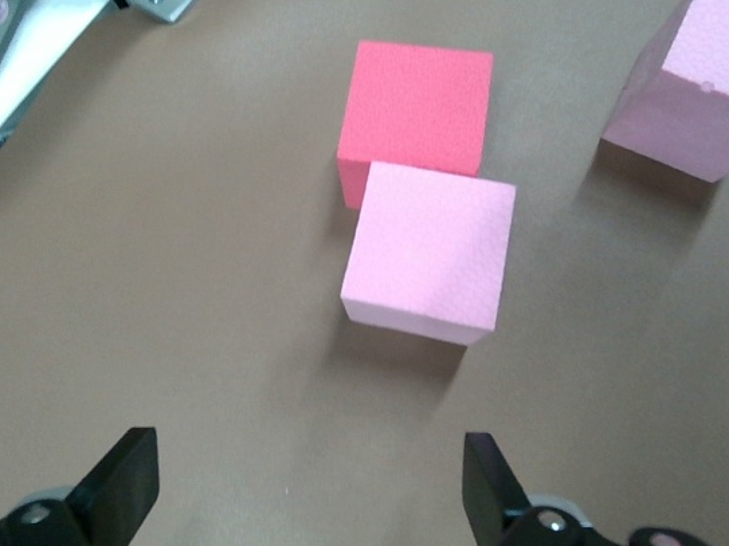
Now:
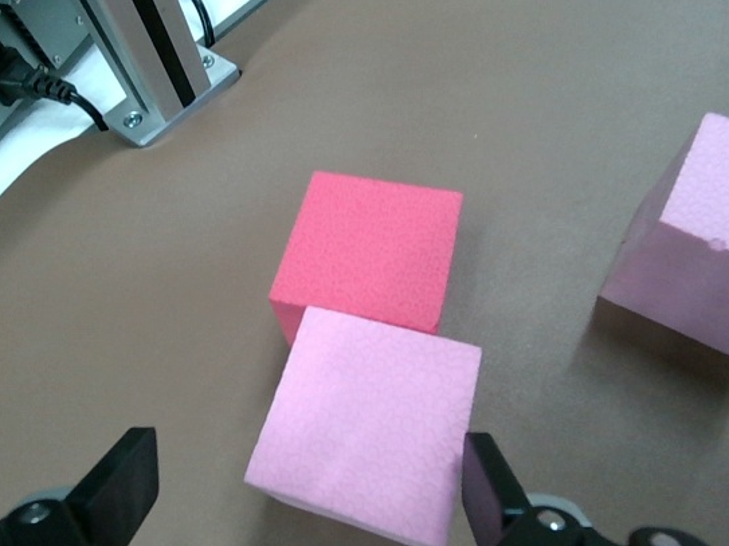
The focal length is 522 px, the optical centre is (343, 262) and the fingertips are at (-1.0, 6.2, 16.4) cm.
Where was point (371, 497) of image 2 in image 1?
[437, 299]
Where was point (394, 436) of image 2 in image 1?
[451, 256]
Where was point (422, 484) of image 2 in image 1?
[475, 289]
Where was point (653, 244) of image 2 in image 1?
[652, 90]
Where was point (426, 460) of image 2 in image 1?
[477, 272]
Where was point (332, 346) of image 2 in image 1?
[396, 192]
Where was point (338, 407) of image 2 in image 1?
[406, 238]
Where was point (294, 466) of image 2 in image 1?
[377, 283]
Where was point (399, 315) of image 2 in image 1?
[447, 164]
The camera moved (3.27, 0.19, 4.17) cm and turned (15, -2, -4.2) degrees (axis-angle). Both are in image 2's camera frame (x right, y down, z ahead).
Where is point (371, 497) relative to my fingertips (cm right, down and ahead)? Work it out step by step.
Match in image 1: (437, 299)
Lens distortion: small
Corrected for the turn = (437, 299) rotated by (-15, 2, 4.2) degrees = (454, 451)
Disparity in x = 454 − 371 = 83 px
Pixels from centre = 454 − 343 = 111 px
Depth = (focal length × move right − pixels from centre × move ahead) / disparity = (522 × 3.27 − 111 × 4.17) / 83 = (1706.94 − 462.87) / 83 = 1244.07 / 83 = 15.0 cm
Right of the camera = (x − centre x) × depth / focal length = (371 − 343) × 15.0 / 522 = 0.8 cm
Down from the camera = (y − centre y) × depth / focal length = (497 − 262) × 15.0 / 522 = 6.8 cm
From the fingertips = (right, down, depth) − fingertips = (0.8, 6.8, 15.0) − (-1.0, 6.2, 16.4) = (1.8, 0.6, -1.4) cm
Between the fingers? yes
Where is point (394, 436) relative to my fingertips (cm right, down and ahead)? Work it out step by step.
Match in image 1: (451, 256)
Lens distortion: small
Corrected for the turn = (451, 256) rotated by (-15, 2, 4.2) degrees = (469, 405)
Disparity in x = 469 − 394 = 75 px
Pixels from centre = 469 − 343 = 126 px
Depth = (focal length × move right − pixels from centre × move ahead) / disparity = (522 × 3.27 − 126 × 4.17) / 75 = (1706.94 − 525.42) / 75 = 1181.52 / 75 = 15.8 cm
Right of the camera = (x − centre x) × depth / focal length = (394 − 343) × 15.8 / 522 = 1.5 cm
Down from the camera = (y − centre y) × depth / focal length = (436 − 262) × 15.8 / 522 = 5.3 cm
From the fingertips = (right, down, depth) − fingertips = (1.5, 5.3, 15.8) − (-1.0, 6.2, 16.4) = (2.5, -0.9, -0.6) cm
Between the fingers? maybe
